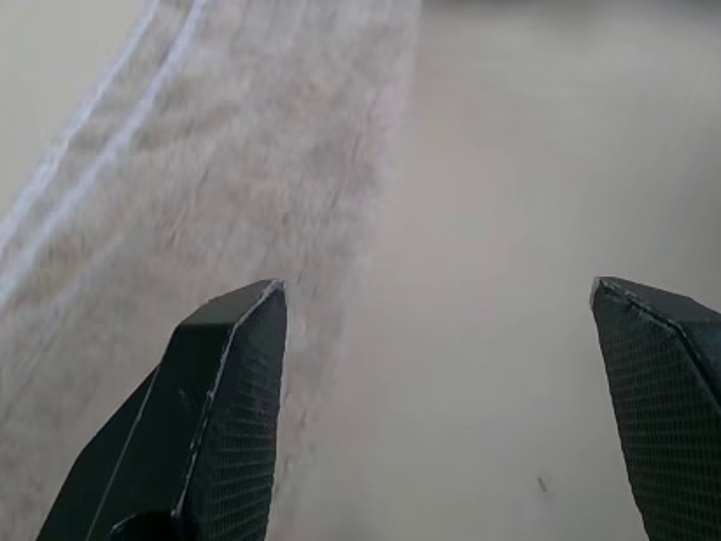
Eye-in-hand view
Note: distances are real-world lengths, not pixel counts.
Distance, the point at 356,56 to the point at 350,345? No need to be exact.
Approx. 13 cm
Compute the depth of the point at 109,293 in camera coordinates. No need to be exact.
Approx. 18 cm
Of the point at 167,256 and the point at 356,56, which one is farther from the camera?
The point at 356,56
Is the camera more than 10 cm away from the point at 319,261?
Yep
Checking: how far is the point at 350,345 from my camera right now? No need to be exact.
Approx. 17 cm
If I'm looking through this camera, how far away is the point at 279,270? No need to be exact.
Approx. 19 cm
